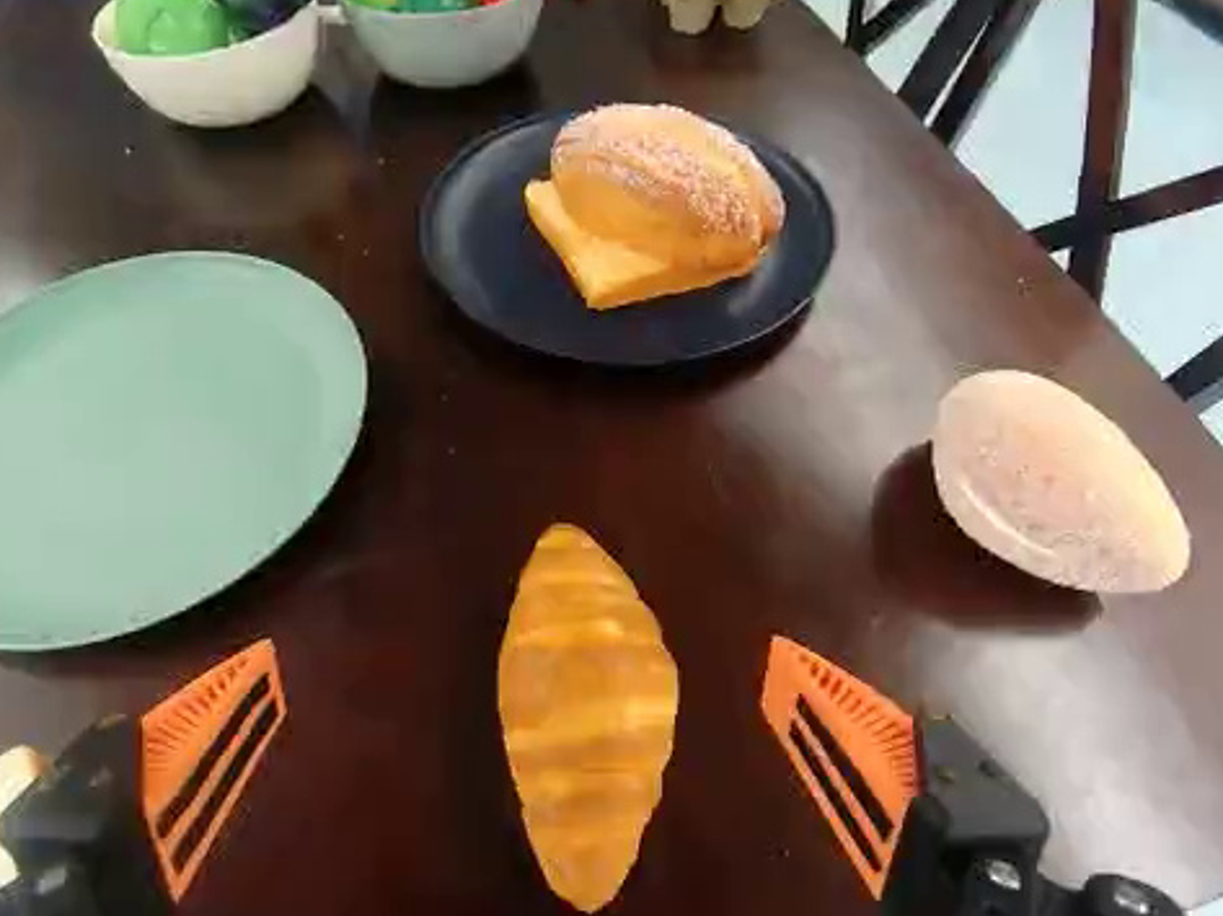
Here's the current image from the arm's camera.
the pale oval roll to the croissant straight line: 21.0 cm
the croissant long side: 13.6 cm
camera range to the pale oval roll: 23.8 cm
the croissant depth (from camera): 20.8 cm
width across the croissant: 6.2 cm
grip width for the pale oval roll: 6.8 cm
nearest pick (the black plate at 469,244, the bun): the bun
